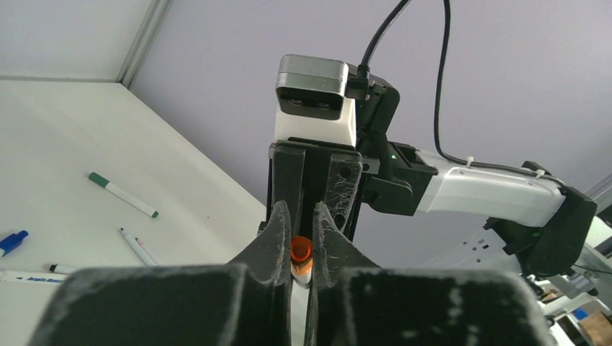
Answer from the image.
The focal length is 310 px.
Query: Which sits further from the lens, the point at [494, 127] or the point at [571, 202]?
Result: point at [494, 127]
Query: Which has the larger depth value, the point at [208, 220] or the point at [173, 106]?
Result: point at [173, 106]
Query: Which is nearer to the camera, would you say: the point at [457, 32] or the point at [416, 243]?
Result: point at [457, 32]
Query: How far is it from the point at [348, 53] over to the point at [416, 243] in inches? No need to be exact.
Result: 19
